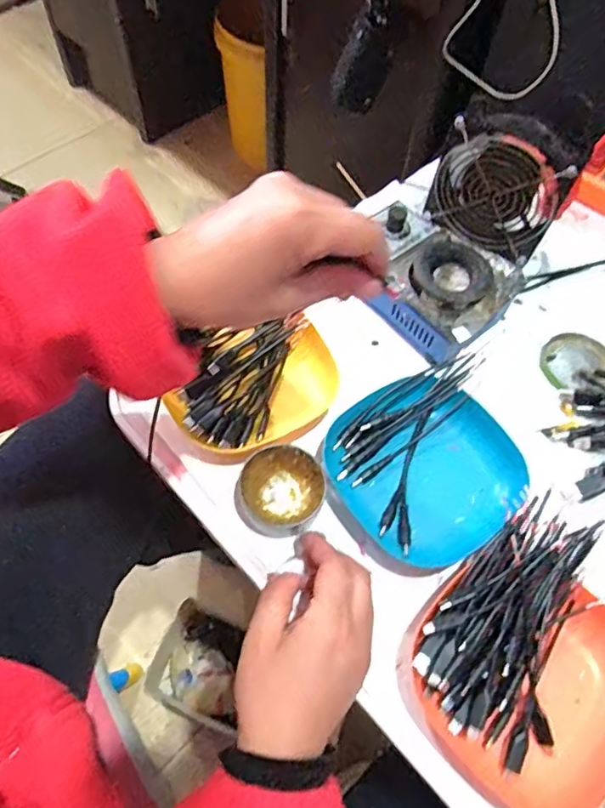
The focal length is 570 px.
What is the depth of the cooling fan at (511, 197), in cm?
53.9
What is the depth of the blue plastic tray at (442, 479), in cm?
44.1
